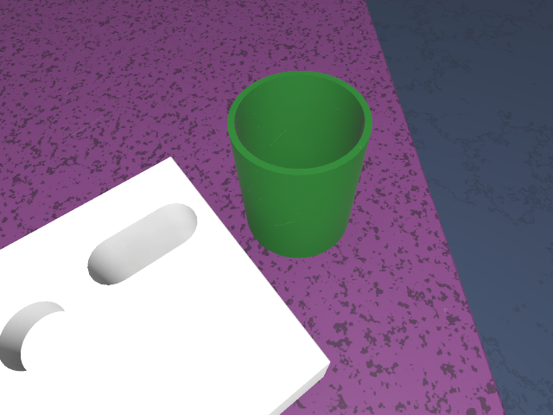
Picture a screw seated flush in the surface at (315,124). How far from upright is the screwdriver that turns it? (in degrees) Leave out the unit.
90
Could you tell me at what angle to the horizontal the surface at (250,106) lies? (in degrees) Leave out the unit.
90
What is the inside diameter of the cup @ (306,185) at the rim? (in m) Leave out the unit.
0.074
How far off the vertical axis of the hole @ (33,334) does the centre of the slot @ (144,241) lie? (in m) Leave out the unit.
0.074
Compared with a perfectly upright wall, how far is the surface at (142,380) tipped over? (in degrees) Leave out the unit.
90
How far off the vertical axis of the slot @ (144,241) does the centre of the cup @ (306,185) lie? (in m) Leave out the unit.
0.109
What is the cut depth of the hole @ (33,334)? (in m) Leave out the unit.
0.019
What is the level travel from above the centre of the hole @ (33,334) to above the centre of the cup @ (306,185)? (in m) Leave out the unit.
0.180
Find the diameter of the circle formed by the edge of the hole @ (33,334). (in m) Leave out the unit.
0.036
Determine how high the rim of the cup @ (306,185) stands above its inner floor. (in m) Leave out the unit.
0.099
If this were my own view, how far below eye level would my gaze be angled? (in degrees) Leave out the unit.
58
